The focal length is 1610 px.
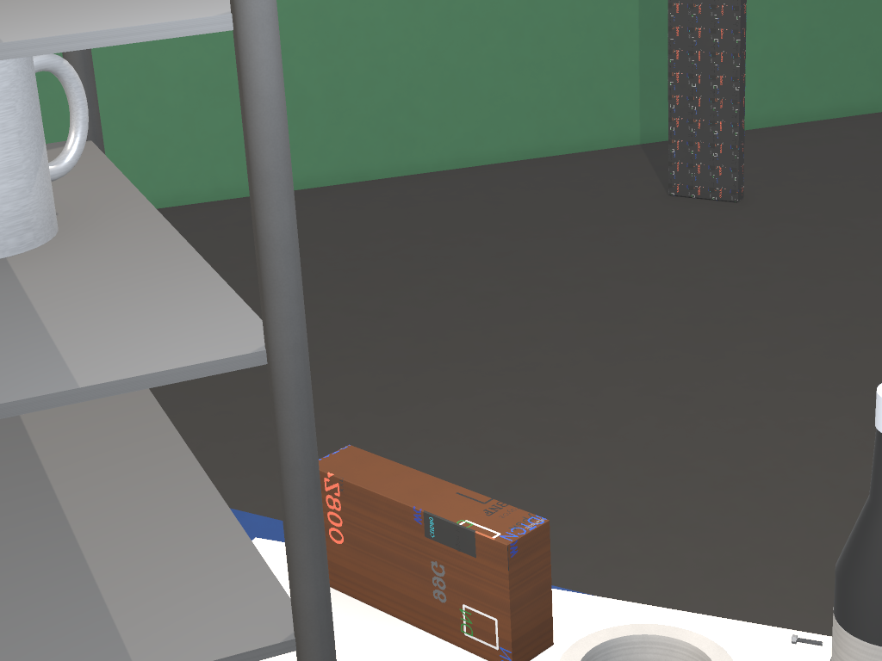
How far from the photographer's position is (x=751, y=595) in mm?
2228

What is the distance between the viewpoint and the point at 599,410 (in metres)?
2.823

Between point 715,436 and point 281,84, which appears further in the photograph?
point 715,436

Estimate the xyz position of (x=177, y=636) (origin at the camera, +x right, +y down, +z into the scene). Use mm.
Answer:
(-118, 137, 720)

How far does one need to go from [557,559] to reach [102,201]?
5.132 feet

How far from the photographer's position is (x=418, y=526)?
95.4cm

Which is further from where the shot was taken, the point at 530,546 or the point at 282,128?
the point at 530,546

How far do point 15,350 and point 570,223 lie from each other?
3197 millimetres

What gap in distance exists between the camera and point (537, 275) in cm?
349.4

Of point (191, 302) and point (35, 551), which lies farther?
point (35, 551)

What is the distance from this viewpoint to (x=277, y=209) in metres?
0.636

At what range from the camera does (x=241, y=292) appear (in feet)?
11.481

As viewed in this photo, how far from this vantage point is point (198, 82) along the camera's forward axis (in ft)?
13.271

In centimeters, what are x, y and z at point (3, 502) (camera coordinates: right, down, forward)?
(-23.2, 9.1, 85.4)

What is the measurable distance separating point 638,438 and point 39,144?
1999 millimetres

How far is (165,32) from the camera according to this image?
23.81 inches

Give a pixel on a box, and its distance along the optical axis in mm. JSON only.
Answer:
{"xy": [437, 555], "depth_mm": 949}

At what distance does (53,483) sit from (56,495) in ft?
0.050
